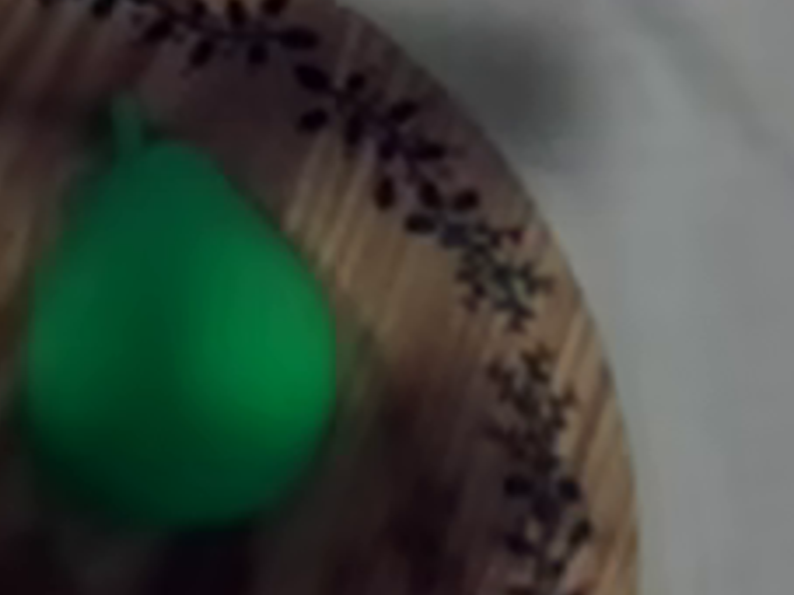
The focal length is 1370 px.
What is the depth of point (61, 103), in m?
0.29
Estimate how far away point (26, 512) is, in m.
0.29
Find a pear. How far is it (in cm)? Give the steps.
Position in the image: (180, 362)
Endpoints: (110, 511), (251, 202)
Span in pixels = √((251 − 110)² + (511 − 202)²) = 340 px
Physical span ≈ 6.5 cm
Distance from the camera = focal length × physical span ÷ span in pixels = 1370 × 6.5 ÷ 340 = 26.2 cm
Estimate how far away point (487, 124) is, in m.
0.31
